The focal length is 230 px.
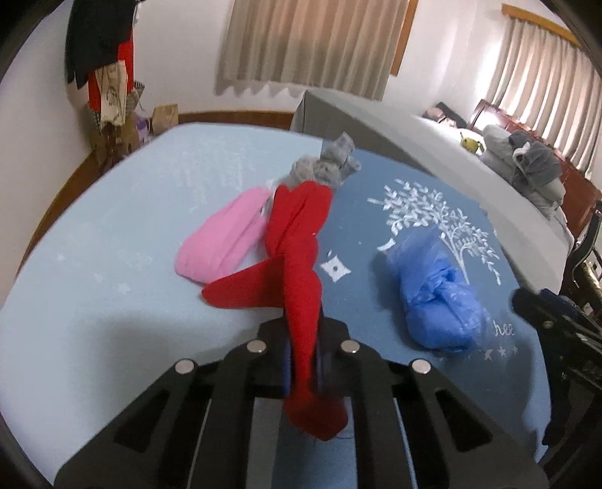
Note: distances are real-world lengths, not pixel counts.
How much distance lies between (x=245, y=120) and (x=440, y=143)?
158.5 centimetres

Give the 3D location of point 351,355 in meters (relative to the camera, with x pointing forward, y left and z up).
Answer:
(0.070, -0.016, -0.036)

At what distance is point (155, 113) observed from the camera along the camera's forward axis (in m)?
1.356

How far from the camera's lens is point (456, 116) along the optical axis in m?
2.022

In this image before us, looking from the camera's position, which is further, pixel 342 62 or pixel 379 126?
pixel 342 62

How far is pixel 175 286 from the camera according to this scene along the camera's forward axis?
0.452ft

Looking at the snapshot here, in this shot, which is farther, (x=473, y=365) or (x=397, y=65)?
(x=397, y=65)

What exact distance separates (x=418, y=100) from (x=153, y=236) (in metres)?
3.036

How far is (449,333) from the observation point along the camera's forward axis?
12.0 cm

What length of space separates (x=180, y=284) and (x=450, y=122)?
297.6 centimetres

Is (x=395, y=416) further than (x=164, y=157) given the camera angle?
No

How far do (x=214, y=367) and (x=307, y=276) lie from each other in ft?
0.201

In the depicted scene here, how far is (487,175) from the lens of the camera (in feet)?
2.799

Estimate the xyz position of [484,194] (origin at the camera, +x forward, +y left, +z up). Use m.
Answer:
(0.566, -0.585, 0.169)

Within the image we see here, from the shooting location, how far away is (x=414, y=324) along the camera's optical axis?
0.138 m

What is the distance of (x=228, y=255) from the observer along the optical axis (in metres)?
0.151

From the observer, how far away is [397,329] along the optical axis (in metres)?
0.147

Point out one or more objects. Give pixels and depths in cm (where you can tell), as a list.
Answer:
- bench (94, 263)
- grey balled-up sock-like wad (327, 166): 22.2 cm
